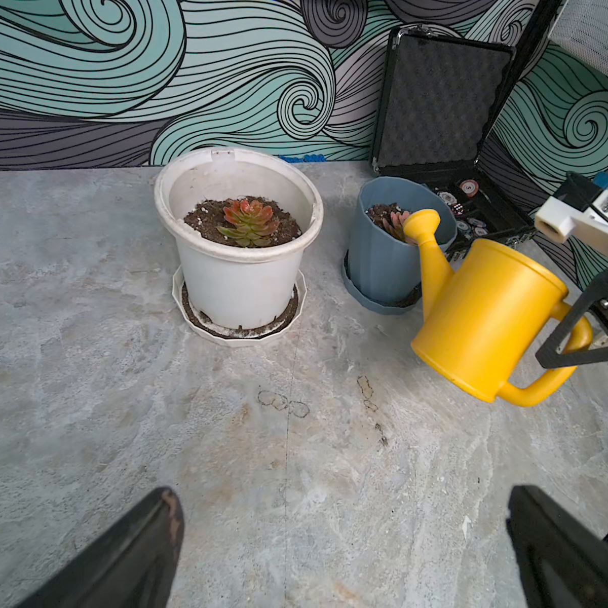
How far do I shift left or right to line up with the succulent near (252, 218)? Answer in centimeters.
left by 10.3cm
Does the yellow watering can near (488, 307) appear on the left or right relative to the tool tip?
right
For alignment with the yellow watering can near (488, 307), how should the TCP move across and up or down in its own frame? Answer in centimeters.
right by 12.7cm; down by 4.6cm
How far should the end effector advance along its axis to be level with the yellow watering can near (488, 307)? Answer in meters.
0.207m
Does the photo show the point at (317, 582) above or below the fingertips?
below
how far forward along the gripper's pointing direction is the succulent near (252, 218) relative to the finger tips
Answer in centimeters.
31.7cm
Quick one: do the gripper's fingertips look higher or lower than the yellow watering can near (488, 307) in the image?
lower
